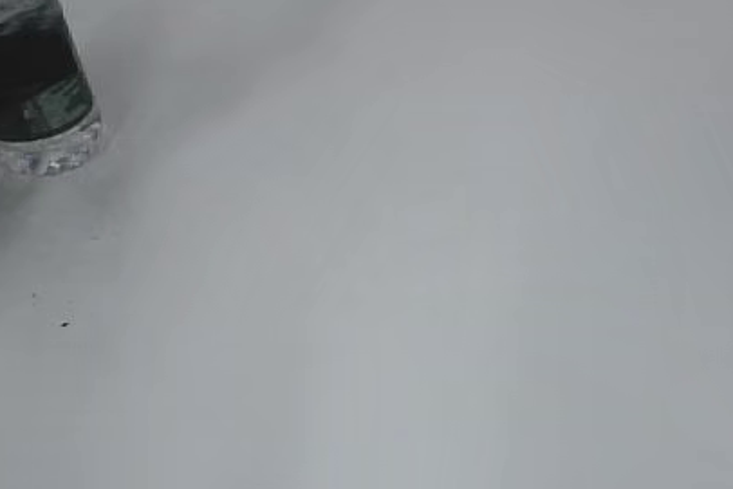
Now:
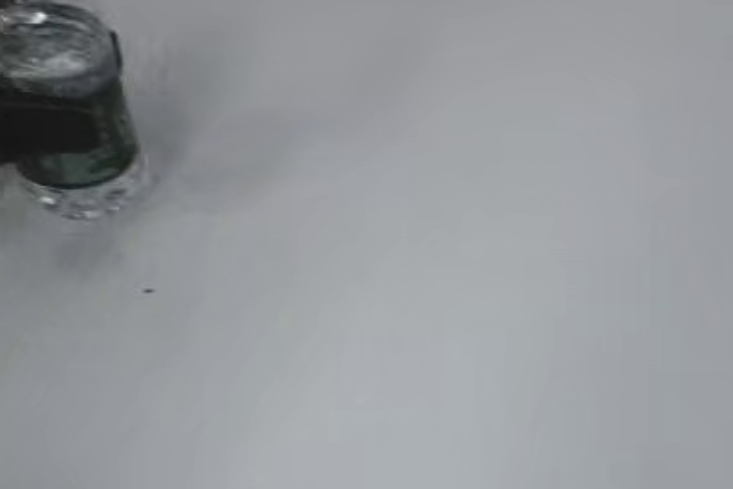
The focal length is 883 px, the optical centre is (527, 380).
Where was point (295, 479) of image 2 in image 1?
[250, 481]
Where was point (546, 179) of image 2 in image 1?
[465, 143]
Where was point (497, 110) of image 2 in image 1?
[404, 86]
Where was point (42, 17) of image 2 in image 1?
out of view
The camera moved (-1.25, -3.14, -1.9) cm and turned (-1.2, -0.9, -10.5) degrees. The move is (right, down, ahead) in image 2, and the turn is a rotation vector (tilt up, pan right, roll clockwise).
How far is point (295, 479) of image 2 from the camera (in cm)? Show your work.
Same point in image 1: (250, 481)
Lens distortion: small
Without the rotation = (250, 481) rotated by (1.2, 0.9, 10.5) degrees = (254, 411)
Shift in y = 411 - 479 = -68 px
Pixels from centre = 411 - 380 = 31 px
Depth = (focal length * move down - pixels from centre * move ahead) / shift = (883 * (-3.14) - 31 * (-1.9)) / (-68) = (-2772.62 - (-58.9)) / (-68) = -2713.72 / (-68) = 39.9 cm
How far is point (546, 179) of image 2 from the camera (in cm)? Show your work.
Same point in image 1: (465, 143)
Lens distortion: small
Without the rotation = (465, 143) rotated by (1.2, 0.9, 10.5) degrees = (525, 117)
Shift in y = 117 - 179 = -62 px
Pixels from centre = 117 - 380 = -263 px
Depth = (focal length * move down - pixels from centre * move ahead) / shift = (883 * (-3.14) - (-263) * (-1.9)) / (-62) = (-2772.62 - 499.7) / (-62) = -3272.32 / (-62) = 52.8 cm
